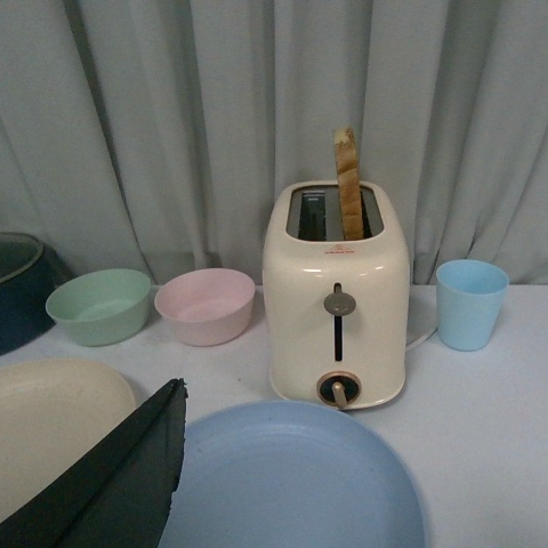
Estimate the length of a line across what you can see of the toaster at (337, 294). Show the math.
Real size ≈ 11.9 cm
Edges: (264, 294), (408, 294)
Size in pixels = 408 − 264 = 144 px
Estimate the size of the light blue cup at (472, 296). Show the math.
Real size ≈ 9.9 cm
Edges: (472, 260), (472, 349)
Size in pixels = 349 − 260 = 89 px
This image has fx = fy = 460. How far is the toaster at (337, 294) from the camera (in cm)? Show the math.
Distance from the camera = focal length × real size ÷ size in pixels = 460 × 11.9 ÷ 144 = 38.0 cm
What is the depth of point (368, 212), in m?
0.436
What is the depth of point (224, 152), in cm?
50.9
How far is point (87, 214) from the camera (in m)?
0.568
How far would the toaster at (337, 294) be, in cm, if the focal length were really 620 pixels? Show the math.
Distance from the camera = focal length × real size ÷ size in pixels = 620 × 11.9 ÷ 144 = 51.2 cm
